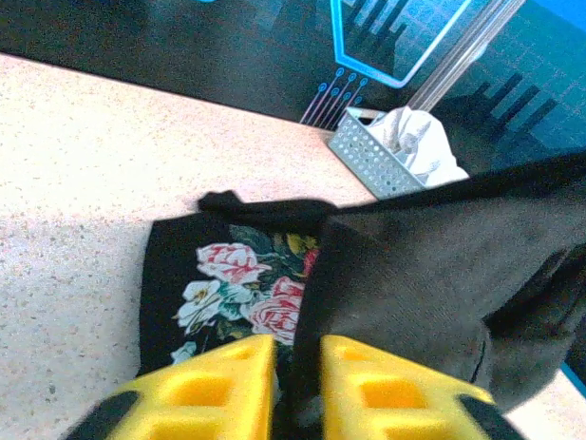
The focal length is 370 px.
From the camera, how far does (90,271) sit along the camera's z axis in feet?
0.99

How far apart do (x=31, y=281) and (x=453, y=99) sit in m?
0.84

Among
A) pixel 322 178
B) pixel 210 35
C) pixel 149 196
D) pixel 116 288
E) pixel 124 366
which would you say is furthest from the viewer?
pixel 322 178

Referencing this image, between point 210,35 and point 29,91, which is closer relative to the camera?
point 29,91

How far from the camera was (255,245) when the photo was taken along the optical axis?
13.23 inches

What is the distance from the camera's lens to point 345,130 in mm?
710

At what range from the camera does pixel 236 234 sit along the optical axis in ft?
1.13

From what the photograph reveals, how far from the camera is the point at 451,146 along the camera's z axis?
822 mm

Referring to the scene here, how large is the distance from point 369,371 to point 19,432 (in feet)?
0.80

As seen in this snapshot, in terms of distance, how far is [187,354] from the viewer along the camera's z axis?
0.24 meters

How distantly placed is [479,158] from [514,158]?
0.07 meters

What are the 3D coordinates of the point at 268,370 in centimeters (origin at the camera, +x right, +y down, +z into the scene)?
(-0.5, 3.1, 7.7)

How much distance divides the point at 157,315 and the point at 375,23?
619mm

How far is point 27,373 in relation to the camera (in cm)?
23.4

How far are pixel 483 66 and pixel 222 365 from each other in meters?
0.88

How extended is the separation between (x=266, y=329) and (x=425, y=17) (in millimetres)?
688

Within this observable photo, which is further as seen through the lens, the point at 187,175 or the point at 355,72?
the point at 355,72

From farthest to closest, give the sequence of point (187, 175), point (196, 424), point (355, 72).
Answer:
1. point (355, 72)
2. point (187, 175)
3. point (196, 424)

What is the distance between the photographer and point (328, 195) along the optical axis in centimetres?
60.8

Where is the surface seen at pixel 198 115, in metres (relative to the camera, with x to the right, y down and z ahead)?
(-0.145, -0.160, 0.564)

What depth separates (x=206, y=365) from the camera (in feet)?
0.24

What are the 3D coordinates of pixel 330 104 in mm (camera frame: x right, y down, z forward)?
(78, -237, 756)

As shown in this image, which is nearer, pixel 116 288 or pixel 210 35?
pixel 116 288
